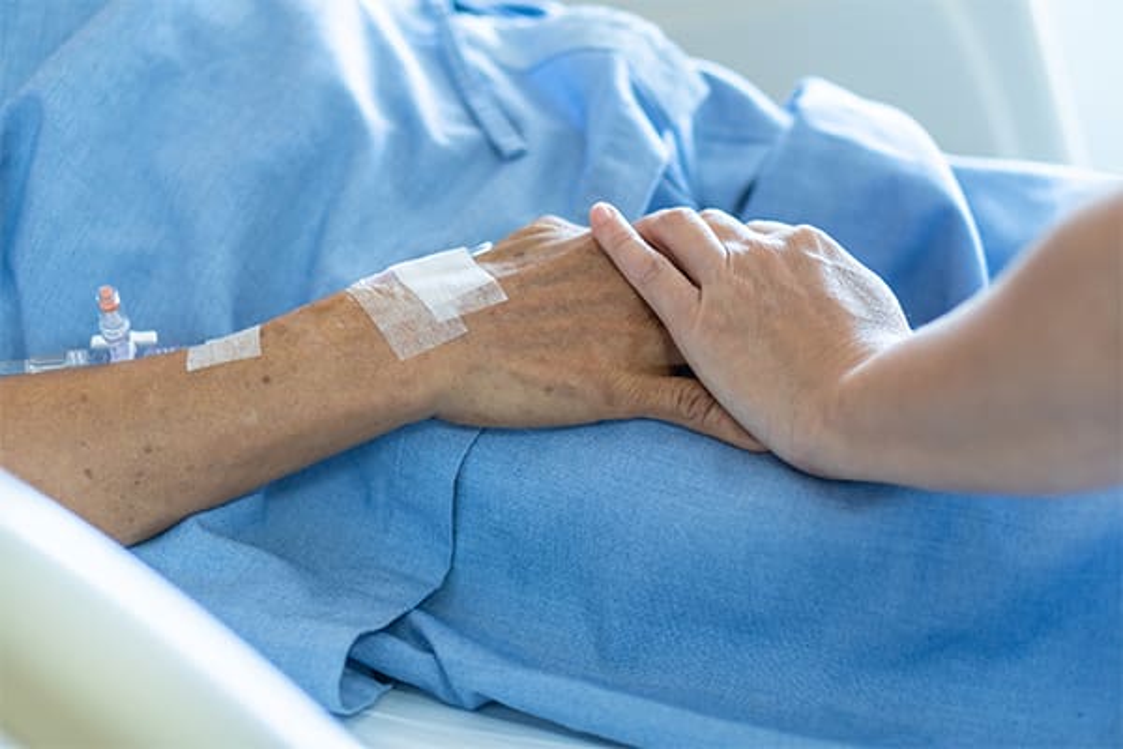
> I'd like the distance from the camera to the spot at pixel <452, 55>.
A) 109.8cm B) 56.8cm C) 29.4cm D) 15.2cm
A
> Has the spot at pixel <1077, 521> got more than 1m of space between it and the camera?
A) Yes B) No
B
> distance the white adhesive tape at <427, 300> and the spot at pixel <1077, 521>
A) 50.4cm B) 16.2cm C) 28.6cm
C
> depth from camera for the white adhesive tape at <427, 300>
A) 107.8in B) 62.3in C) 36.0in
C
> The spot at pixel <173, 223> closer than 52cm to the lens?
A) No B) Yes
A
